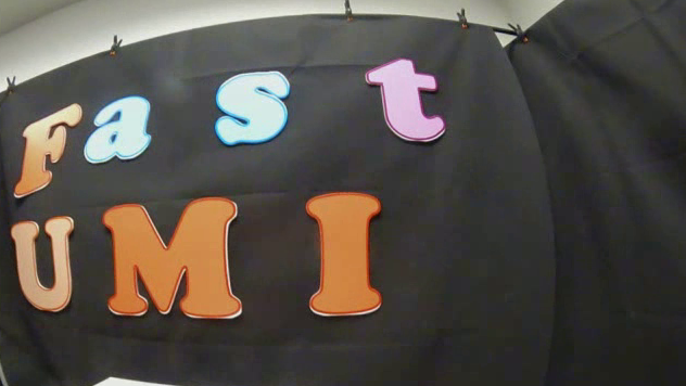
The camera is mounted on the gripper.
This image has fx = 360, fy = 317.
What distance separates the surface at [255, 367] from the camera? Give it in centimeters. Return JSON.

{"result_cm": 70.0}

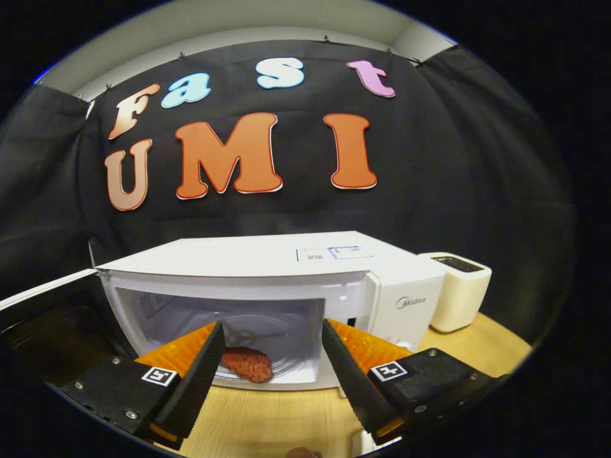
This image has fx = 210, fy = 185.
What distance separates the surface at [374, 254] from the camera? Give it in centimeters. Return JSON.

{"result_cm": 25.3}

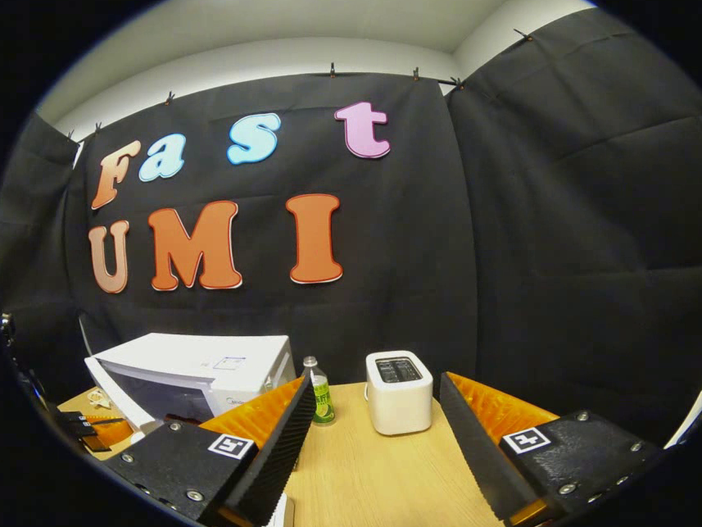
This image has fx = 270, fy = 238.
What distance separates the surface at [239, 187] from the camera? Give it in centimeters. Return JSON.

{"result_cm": 80.5}

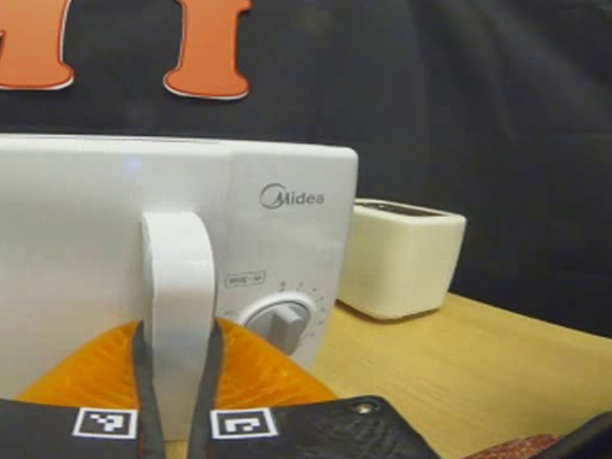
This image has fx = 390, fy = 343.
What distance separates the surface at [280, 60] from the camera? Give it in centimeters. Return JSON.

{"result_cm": 70.7}

